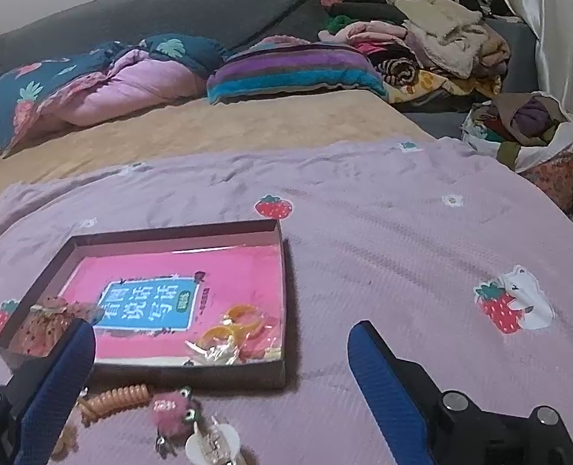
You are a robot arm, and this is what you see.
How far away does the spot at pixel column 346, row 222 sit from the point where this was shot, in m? 0.498 m
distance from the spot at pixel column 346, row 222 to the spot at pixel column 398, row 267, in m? 0.112 m
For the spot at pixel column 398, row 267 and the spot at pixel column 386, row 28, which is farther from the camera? The spot at pixel column 386, row 28
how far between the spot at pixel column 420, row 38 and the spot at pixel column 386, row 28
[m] 0.176 m
